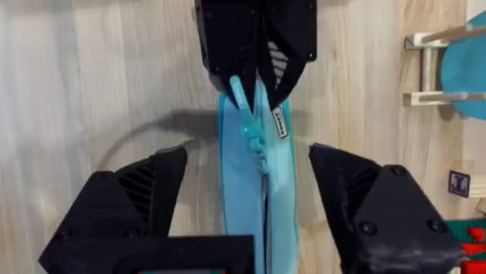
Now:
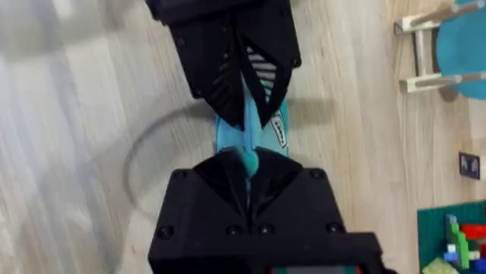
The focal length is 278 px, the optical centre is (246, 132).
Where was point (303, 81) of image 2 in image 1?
[313, 81]
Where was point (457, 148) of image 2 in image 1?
[448, 166]
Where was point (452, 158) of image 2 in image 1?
[443, 175]
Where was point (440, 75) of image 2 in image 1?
[442, 93]
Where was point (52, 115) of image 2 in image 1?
[49, 79]
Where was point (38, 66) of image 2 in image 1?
[41, 25]
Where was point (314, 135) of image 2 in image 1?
[317, 136]
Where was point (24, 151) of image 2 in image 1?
[11, 114]
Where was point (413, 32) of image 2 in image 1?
[422, 48]
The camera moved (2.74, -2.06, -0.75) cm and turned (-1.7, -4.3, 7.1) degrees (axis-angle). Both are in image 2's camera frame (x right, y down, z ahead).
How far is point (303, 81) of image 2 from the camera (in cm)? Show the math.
In image 1: (313, 81)
Lens distortion: small
Without the rotation = (313, 81) rotated by (1.7, 4.3, -7.1) degrees = (328, 62)
Parallax in x = 328 - 303 = 25 px
Pixels from centre = 328 - 246 = 82 px
Depth = (focal length * move right - pixels from centre * move ahead) / parallax = (278 * 2.74 - 82 * (-0.75)) / 25 = (761.72 - (-61.5)) / 25 = 823.22 / 25 = 32.9 cm
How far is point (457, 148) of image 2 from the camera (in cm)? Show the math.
In image 1: (448, 166)
Lens distortion: small
Without the rotation = (448, 166) rotated by (1.7, 4.3, -7.1) degrees = (484, 131)
Parallax in x = 484 - 457 = 27 px
Pixels from centre = 484 - 246 = 238 px
Depth = (focal length * move right - pixels from centre * move ahead) / parallax = (278 * 2.74 - 238 * (-0.75)) / 27 = (761.72 - (-178.5)) / 27 = 940.22 / 27 = 34.8 cm
